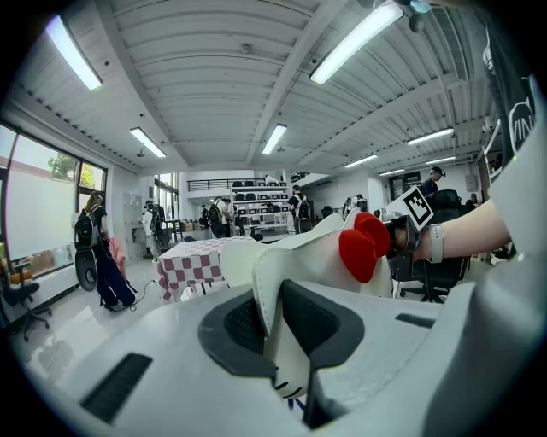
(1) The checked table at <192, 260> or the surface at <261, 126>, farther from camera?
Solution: The surface at <261, 126>
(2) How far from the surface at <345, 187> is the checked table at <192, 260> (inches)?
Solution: 269.8 inches
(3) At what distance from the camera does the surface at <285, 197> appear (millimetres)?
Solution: 4545 millimetres
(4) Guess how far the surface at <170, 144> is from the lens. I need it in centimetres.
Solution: 215.8 centimetres
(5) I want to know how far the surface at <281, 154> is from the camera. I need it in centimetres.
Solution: 400.7 centimetres
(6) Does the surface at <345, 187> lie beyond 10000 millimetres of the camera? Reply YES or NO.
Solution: NO
